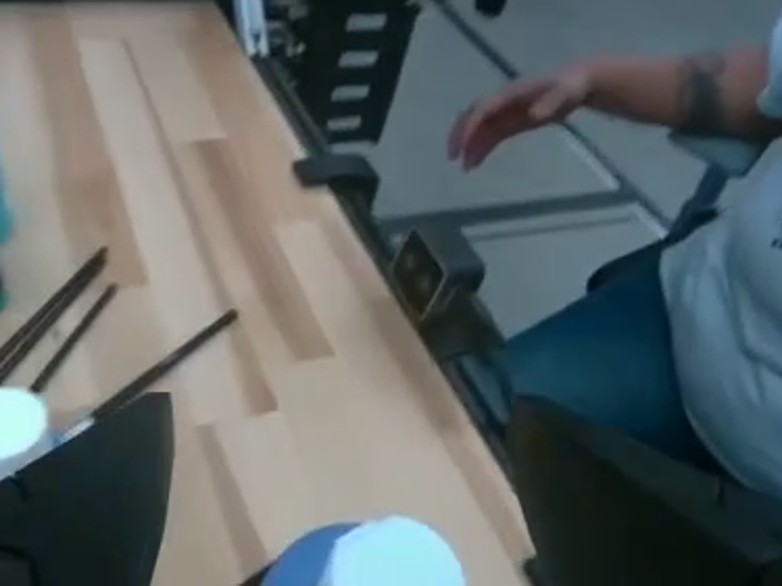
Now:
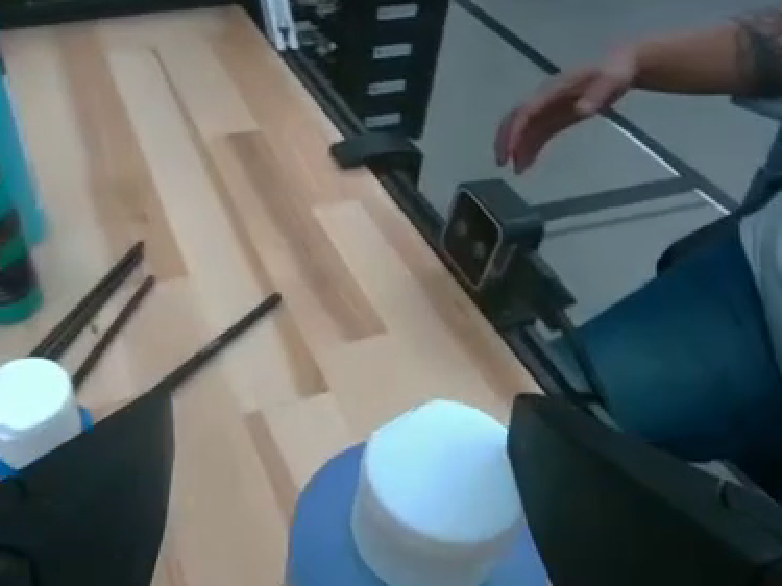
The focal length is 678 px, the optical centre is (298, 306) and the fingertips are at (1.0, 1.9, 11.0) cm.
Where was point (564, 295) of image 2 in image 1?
[496, 335]
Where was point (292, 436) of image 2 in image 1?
[242, 452]
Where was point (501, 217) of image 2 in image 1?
[447, 261]
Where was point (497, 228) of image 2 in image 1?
[442, 270]
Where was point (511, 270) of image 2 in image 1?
[452, 307]
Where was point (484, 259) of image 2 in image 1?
[429, 294]
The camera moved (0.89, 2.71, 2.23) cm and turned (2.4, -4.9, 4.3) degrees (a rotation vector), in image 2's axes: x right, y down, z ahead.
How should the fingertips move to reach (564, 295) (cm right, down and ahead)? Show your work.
Same point in image 1: (496, 335)
Lens distortion: small
Without the rotation = (496, 335) rotated by (-2.4, 4.9, -4.3) degrees = (564, 347)
Disparity in y = 347 - 295 = 52 px
Pixels from centre = 347 - 306 = 41 px
Depth = (focal length · move down - pixels from centre · move ahead) / disparity = (678 · 2.71 - 41 · 2.23) / 52 = (1837.38 - 91.43) / 52 = 1745.95 / 52 = 33.6 cm
Right of the camera = (x - centre x) · depth / focal length = (564 - 298) · 33.6 / 678 = 13.2 cm
Down from the camera = (y - centre y) · depth / focal length = (295 - 306) · 33.6 / 678 = -0.5 cm
Offset = (right, down, depth) - fingertips = (13.2, -0.5, 33.6) - (1.0, 1.9, 11.0) = (12.2, -2.4, 22.6) cm
Is that point where the fingertips would close? no
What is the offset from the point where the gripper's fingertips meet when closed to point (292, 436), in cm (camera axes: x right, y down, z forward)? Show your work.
Same point in image 1: (242, 452)
Lens distortion: small
Without the rotation = (242, 452) rotated by (-2.4, 4.9, -4.3) degrees = (312, 483)
Disparity in y = 483 - 436 = 47 px
Pixels from centre = 483 - 306 = 177 px
Depth = (focal length · move down - pixels from centre · move ahead) / disparity = (678 · 2.71 - 177 · 2.23) / 47 = (1837.38 - 394.71) / 47 = 1442.67 / 47 = 30.7 cm
Right of the camera = (x - centre x) · depth / focal length = (292 - 298) · 30.7 / 678 = -0.3 cm
Down from the camera = (y - centre y) · depth / focal length = (436 - 306) · 30.7 / 678 = 5.9 cm
Offset = (right, down, depth) - fingertips = (-0.3, 5.9, 30.7) - (1.0, 1.9, 11.0) = (-1.3, 4.0, 19.7) cm
Is that point where the fingertips would close? no
